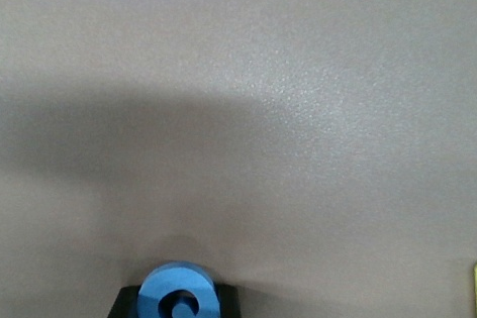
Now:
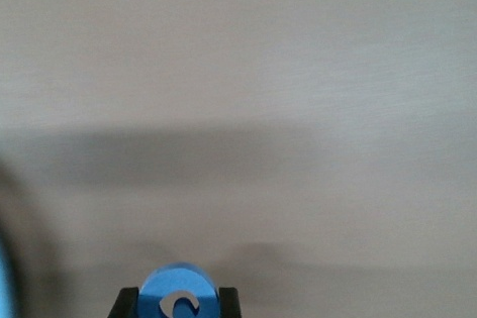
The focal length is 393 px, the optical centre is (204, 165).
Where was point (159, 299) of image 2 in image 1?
moved
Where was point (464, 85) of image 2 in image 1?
out of view
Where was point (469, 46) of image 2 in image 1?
out of view
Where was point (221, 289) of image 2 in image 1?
on the gripper
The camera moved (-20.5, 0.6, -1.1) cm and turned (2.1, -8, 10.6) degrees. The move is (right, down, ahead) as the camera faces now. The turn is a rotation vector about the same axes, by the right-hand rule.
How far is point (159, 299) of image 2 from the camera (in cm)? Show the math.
Match in image 1: it moved, so can't triangulate
Estimated depth ≈ 14.4 cm
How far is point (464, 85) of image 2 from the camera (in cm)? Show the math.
Match in image 1: out of view, so can't triangulate
Estimated depth ≈ 17.0 cm
